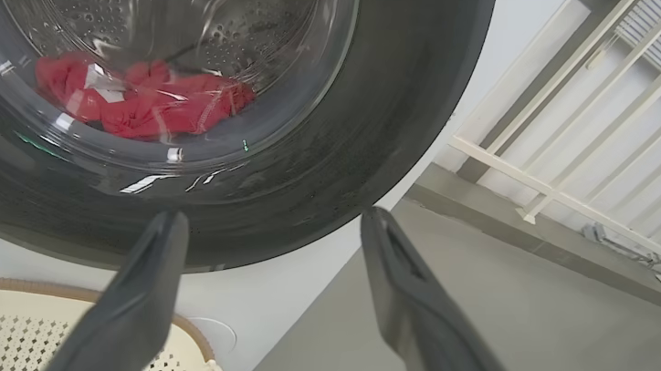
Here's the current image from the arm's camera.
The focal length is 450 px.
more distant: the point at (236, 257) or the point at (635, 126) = The point at (635, 126)
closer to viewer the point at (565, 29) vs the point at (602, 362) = The point at (602, 362)
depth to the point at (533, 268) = 1.4 m
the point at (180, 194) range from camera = 0.4 m
